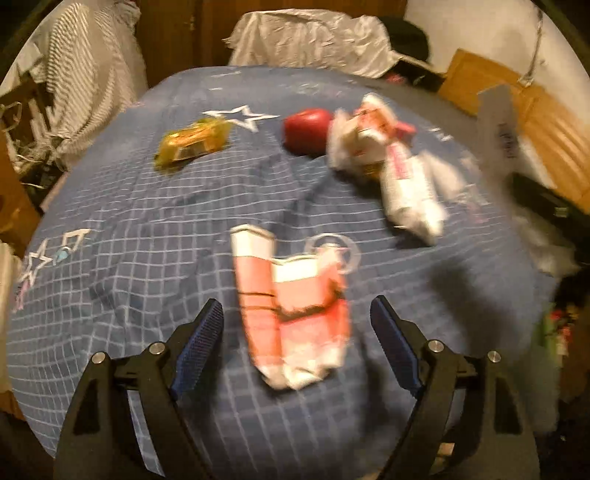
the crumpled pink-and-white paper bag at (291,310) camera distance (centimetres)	12.4
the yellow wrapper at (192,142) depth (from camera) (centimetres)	23.3
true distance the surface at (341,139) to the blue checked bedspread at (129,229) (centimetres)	24.5
